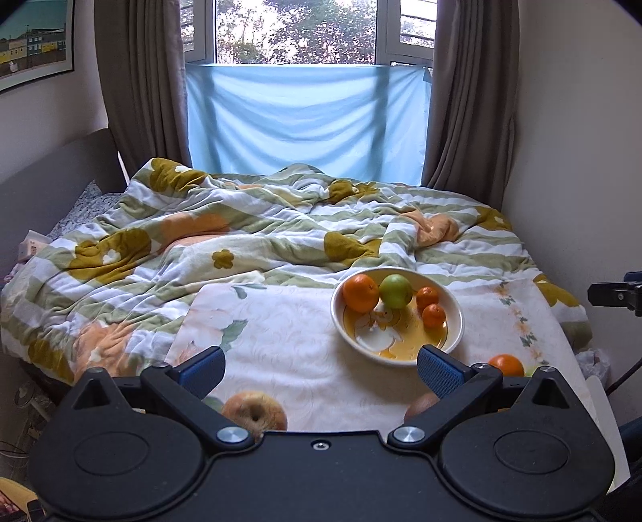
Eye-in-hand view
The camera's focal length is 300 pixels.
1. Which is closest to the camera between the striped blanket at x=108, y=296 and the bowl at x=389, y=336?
bowl
